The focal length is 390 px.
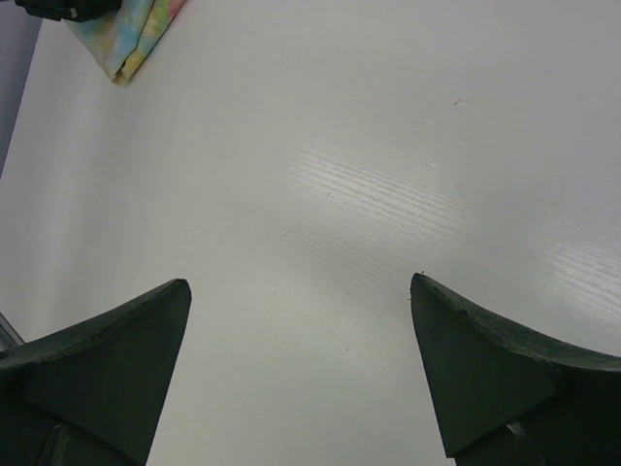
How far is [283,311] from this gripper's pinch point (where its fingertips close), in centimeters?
21.0

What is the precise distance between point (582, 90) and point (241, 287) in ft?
1.032

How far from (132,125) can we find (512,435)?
50.7 cm

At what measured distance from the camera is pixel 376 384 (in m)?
0.307

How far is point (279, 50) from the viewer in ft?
1.216

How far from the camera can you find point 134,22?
1.437 ft

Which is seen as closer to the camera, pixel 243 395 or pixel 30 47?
pixel 243 395

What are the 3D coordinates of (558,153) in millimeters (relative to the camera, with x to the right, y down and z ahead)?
(166, -55, 256)

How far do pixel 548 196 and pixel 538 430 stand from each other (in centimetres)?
23.4

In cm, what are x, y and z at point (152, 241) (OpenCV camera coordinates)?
(-18.2, 0.6, 43.6)

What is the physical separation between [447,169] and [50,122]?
57.4 centimetres

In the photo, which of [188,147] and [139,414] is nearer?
[139,414]

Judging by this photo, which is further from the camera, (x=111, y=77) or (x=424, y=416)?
(x=111, y=77)

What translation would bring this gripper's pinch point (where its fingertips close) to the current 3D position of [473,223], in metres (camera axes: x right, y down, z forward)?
(0.123, -0.028, 0.130)

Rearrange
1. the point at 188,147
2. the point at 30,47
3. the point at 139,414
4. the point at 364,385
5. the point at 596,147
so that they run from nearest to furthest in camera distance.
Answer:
the point at 139,414, the point at 596,147, the point at 364,385, the point at 188,147, the point at 30,47

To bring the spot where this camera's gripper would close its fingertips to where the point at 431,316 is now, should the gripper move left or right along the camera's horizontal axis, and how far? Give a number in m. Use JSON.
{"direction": "right", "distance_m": 0.044}

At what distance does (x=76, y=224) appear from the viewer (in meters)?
0.518

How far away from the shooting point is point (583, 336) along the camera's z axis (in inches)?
9.61

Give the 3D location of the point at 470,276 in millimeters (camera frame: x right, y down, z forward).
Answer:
(115, 29, 278)

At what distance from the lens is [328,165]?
33.9cm

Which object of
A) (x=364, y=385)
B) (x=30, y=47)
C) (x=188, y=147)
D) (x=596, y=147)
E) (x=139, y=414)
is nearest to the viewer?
(x=139, y=414)

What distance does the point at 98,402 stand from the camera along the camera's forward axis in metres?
0.086

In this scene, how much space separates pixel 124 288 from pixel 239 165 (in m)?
0.217

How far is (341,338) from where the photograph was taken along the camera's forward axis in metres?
0.324

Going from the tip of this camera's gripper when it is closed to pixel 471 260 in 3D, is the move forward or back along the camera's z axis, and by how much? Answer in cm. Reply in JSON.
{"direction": "forward", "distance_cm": 13.0}

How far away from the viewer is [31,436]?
0.066m

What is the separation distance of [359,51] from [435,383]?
0.294 meters
